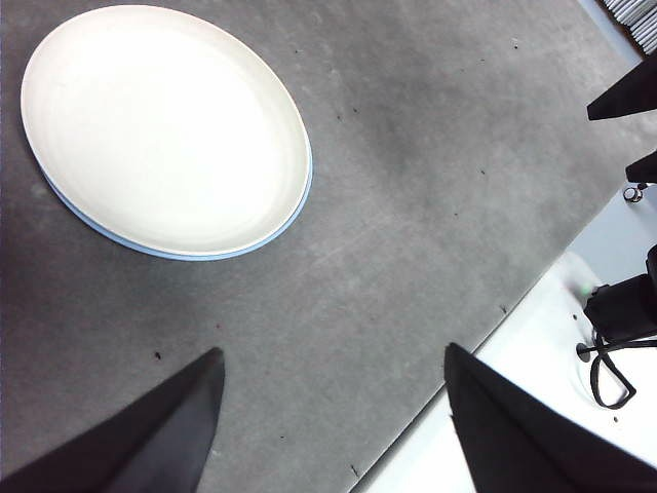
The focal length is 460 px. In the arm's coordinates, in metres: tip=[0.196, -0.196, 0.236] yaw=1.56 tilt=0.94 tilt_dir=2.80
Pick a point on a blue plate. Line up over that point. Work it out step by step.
Blue plate: pixel (186, 254)
Going straight down, the gripper lands at: (202, 449)
Gap right in the picture ≈ -0.031 m
Gap up in the picture ≈ 0.121 m
Picture right, in the arm's axes = (cos(yaw), sin(yaw)) = (cos(1.56), sin(1.56)) = (0.011, 1.000)
Picture up, in the arm's axes = (-sin(yaw), cos(yaw)) = (-1.000, 0.011)
Move = gap right × picture right + gap up × picture up = -0.031 × (0.011, 1.000) + 0.121 × (-1.000, 0.011) = (-0.121, -0.030) m
Goal = tip + move = (0.196, -0.196) + (-0.121, -0.030) = (0.075, -0.226) m
Length of the move = √((-0.121)² + (-0.030)²) = 0.125 m
Lined up to begin with (within 0.02 m)? 0.125 ≥ 0.02, so no
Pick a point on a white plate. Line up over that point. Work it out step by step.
White plate: pixel (165, 127)
Going straight down, the gripper lands at: (202, 449)
Gap right in the picture ≈ -0.062 m
Gap up in the picture ≈ 0.227 m
Picture right, in the arm's axes = (cos(yaw), sin(yaw)) = (cos(1.56), sin(1.56)) = (0.011, 1.000)
Picture up, in the arm's axes = (-sin(yaw), cos(yaw)) = (-1.000, 0.011)
Move = gap right × picture right + gap up × picture up = -0.062 × (0.011, 1.000) + 0.227 × (-1.000, 0.011) = (-0.228, -0.060) m
Goal = tip + move = (0.196, -0.196) + (-0.228, -0.060) = (-0.032, -0.256) m
Length of the move = √((-0.228)² + (-0.060)²) = 0.236 m
Lined up to begin with (within 0.02 m)? 0.236 ≥ 0.02, so no
